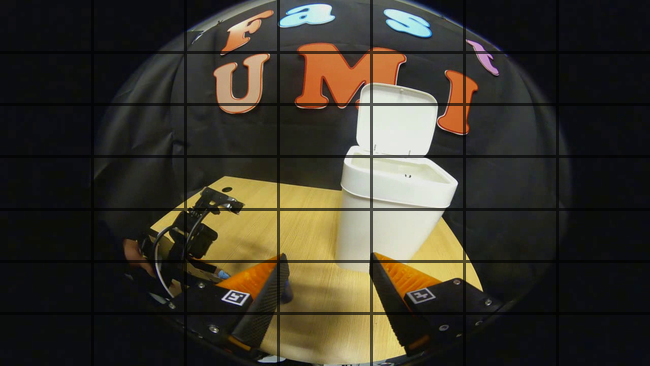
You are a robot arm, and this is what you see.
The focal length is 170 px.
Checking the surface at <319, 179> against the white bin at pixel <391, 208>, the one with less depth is the white bin at pixel <391, 208>.
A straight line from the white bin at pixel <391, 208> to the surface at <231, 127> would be 698mm long.
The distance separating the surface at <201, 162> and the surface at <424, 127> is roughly 928mm.
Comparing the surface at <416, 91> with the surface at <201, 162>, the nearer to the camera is the surface at <416, 91>.
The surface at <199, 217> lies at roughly 150mm from the camera.
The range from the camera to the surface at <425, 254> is 349mm.
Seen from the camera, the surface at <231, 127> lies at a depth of 573mm.
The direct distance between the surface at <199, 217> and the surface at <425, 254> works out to 493mm.
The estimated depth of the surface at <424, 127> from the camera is 289mm.
